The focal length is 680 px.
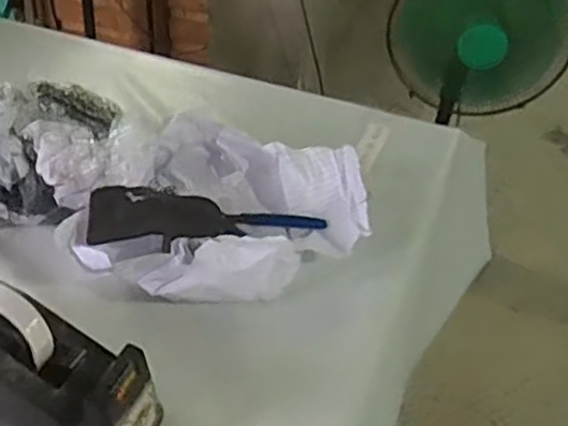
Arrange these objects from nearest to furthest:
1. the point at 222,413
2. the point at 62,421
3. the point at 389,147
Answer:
the point at 62,421 → the point at 222,413 → the point at 389,147

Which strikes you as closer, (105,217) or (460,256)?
(105,217)

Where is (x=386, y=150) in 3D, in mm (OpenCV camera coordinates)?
(124, -79, 860)

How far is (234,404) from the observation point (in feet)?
1.85

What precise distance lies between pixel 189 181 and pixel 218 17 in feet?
3.12

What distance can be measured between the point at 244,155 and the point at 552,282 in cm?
125.0

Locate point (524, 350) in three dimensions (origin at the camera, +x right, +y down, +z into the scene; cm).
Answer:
(55.0, 31.2, 169.5)

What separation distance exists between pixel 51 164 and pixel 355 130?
410 millimetres

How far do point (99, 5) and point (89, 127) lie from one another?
64.33 inches

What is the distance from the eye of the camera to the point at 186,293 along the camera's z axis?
59.8cm

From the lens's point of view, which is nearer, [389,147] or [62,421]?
[62,421]

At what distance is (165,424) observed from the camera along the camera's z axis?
55.1 centimetres

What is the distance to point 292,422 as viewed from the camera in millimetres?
551

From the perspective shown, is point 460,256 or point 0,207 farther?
point 460,256

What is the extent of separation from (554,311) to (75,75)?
1.34 m

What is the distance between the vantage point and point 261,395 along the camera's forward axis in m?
0.57

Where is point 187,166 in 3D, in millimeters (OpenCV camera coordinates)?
(-107, -51, 739)

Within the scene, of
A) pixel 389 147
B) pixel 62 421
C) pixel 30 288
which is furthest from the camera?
pixel 389 147

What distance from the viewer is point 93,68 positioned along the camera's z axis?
0.97 metres

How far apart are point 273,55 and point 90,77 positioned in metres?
0.68

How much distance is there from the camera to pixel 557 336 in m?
1.66

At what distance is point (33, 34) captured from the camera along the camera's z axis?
1088 millimetres

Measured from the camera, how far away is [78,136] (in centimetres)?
65.6
